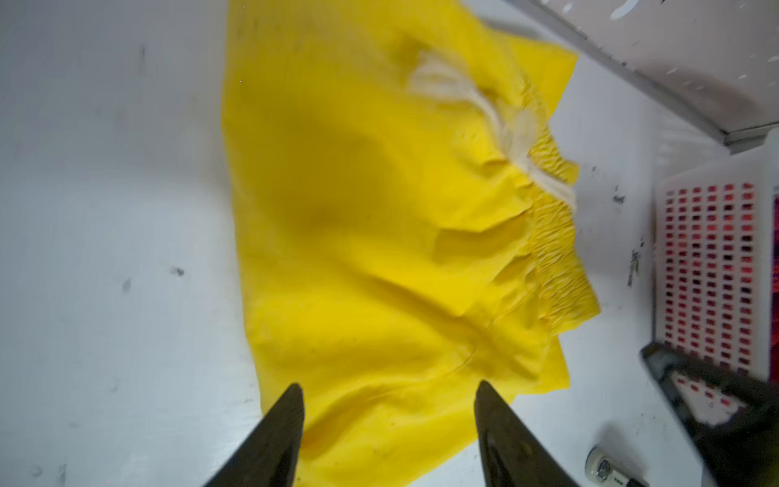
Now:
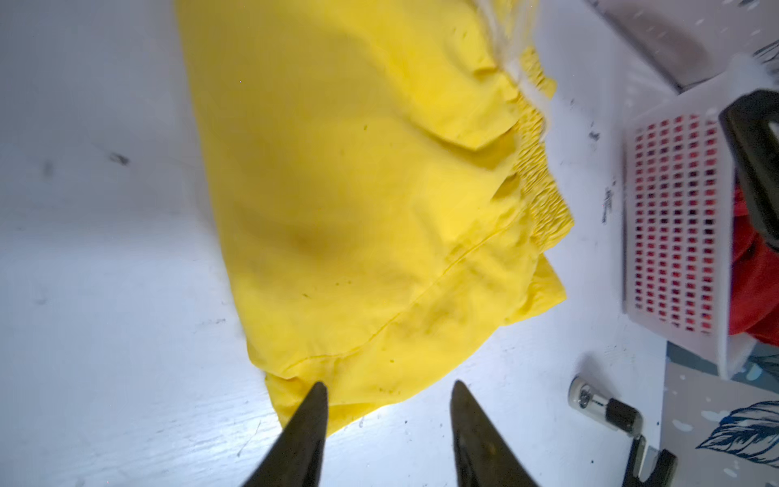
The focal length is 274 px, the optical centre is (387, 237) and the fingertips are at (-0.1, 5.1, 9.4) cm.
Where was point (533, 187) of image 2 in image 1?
[551, 269]
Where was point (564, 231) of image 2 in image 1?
[587, 317]
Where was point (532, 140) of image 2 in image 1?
[554, 222]
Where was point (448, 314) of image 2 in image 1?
[456, 391]
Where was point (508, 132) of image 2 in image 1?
[521, 216]
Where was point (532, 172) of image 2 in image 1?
[552, 254]
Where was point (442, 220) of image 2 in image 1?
[442, 302]
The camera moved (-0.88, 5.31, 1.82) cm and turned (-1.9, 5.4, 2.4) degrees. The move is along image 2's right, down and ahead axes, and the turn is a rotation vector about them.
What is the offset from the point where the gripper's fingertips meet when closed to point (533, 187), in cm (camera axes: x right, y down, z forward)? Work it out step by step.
Same point in image 1: (551, 269)
Lens distortion: small, but non-square pixels can throw off triangulation
Depth ≈ 21.6 cm
Right of the camera ≈ 11.5 cm
Down from the camera ≈ -3.7 cm
From the fingertips = (right, down, depth) − fingertips = (11.5, -3.7, 21.6) − (-0.1, 5.1, 9.4) = (11.6, -8.8, 12.2) cm
If I closed now, would that point be between the fingertips? no
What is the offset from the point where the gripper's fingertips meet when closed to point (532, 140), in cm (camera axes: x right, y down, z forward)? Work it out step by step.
Same point in image 1: (554, 222)
Lens distortion: small, but non-square pixels can throw off triangulation
Depth ≈ 21.0 cm
Right of the camera ≈ 11.1 cm
Down from the camera ≈ -6.9 cm
From the fingertips = (right, down, depth) − fingertips = (11.1, -6.9, 21.0) − (-0.1, 5.1, 9.4) = (11.2, -12.0, 11.6) cm
If I closed now, would that point be between the fingertips? no
